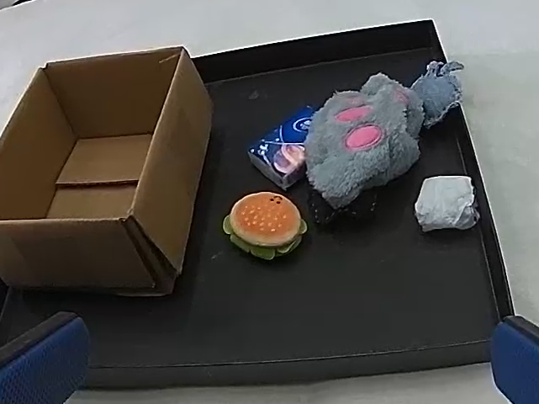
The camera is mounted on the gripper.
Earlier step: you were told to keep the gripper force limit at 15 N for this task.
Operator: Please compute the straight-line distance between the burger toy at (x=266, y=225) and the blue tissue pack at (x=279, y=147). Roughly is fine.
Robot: Estimated: 9 centimeters.
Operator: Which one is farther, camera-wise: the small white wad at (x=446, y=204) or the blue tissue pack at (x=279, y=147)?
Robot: The blue tissue pack, by depth.
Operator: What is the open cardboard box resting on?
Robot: The open cardboard box is resting on the black tray.
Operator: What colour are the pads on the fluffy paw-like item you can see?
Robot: The pads on the fluffy item are pink.
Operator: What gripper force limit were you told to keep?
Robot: 15 N
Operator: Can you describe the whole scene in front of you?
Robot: A black tray sits on a pale surface with an open, empty-looking cardboard box on its left side. To the right of the box are a toy burger, a blue packet, a fluffy grey item with pink pads, a crumpled white item and a bluish-grey bundle. My two blue gripper fingers show at the lower corners of the view.
